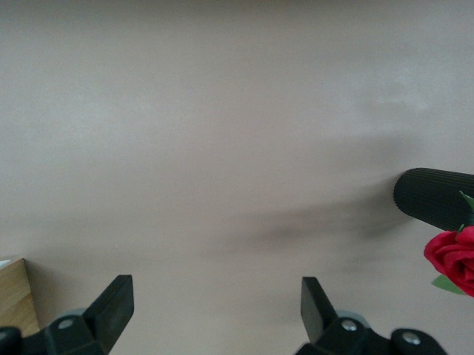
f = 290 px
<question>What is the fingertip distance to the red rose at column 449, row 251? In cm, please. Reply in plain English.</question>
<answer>The gap from the gripper tips to the red rose at column 449, row 251 is around 19 cm.</answer>
